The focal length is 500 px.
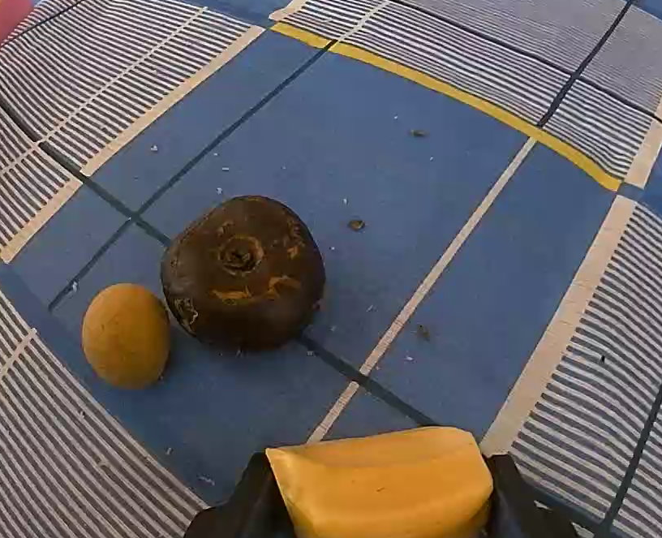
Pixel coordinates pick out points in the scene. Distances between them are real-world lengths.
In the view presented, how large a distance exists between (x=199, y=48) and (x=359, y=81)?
0.080 m

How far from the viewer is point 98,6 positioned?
24.4cm

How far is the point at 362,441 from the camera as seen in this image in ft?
0.349

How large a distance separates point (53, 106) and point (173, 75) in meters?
0.061

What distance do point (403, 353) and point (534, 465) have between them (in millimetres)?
45

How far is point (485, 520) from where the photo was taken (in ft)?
0.302

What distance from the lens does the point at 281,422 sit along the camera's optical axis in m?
0.123

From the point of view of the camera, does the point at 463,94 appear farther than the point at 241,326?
Yes

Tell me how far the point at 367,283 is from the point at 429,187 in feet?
0.131

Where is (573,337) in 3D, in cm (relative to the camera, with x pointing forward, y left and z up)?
(12.7, -6.8, -1.8)

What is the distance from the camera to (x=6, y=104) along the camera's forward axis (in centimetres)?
19.8

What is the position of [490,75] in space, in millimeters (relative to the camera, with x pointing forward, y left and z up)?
(184, -62, 80)

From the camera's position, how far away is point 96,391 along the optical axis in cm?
13.1

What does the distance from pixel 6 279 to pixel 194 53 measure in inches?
4.92

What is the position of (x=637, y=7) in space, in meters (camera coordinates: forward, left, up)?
(0.215, -0.165, 0.156)

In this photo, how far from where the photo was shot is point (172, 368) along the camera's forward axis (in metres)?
0.133

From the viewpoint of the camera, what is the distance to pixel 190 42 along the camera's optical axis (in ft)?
0.693

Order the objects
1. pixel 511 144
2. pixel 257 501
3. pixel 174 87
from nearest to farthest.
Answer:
pixel 257 501 → pixel 511 144 → pixel 174 87

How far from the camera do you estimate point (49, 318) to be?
0.472 feet

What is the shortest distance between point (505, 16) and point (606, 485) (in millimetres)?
206

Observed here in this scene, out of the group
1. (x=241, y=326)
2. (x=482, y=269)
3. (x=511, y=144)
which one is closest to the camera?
(x=241, y=326)
